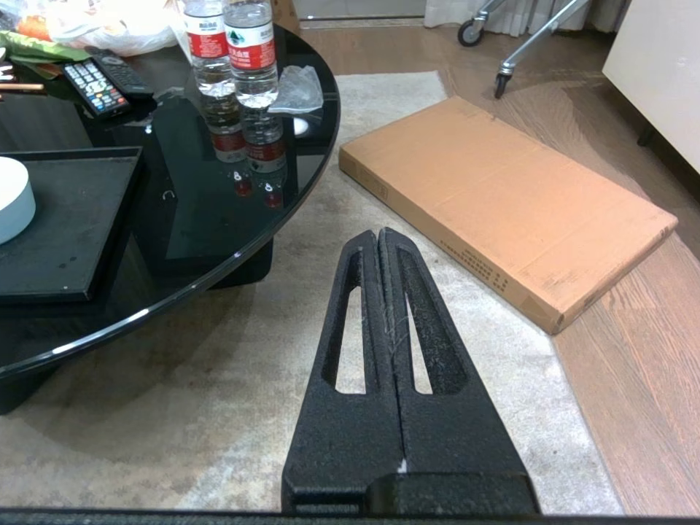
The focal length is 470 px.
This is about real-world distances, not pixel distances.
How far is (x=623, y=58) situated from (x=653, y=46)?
0.13 metres

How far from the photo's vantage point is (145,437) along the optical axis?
0.79m

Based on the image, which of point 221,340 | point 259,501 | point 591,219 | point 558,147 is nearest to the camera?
point 259,501

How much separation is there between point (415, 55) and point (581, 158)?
741mm

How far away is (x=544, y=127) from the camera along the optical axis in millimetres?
1469

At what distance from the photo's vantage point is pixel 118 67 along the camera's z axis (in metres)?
0.74

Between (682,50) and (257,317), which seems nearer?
(257,317)

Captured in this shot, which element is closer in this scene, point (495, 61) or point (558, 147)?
point (558, 147)

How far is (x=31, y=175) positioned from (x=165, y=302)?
10.96 inches

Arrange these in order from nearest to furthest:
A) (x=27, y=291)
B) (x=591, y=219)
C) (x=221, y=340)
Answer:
1. (x=27, y=291)
2. (x=221, y=340)
3. (x=591, y=219)

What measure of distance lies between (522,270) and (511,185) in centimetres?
27.7

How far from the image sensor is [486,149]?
1.25m

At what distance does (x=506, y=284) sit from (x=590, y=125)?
0.81m

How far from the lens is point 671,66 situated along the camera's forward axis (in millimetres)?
1227

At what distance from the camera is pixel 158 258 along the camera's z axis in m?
0.51

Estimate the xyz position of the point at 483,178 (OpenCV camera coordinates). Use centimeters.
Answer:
(32.7, -20.9, 117.1)

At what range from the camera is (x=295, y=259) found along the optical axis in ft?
3.53

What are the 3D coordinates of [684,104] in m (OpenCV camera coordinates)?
(0.847, -0.401, 1.202)

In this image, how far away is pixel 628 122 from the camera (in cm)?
149.8

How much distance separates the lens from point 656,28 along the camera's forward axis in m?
1.27

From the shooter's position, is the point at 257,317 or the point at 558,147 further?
the point at 558,147

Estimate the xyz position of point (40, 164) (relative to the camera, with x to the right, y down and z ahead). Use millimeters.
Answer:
(-398, -126, 588)

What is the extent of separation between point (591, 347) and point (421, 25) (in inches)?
59.55
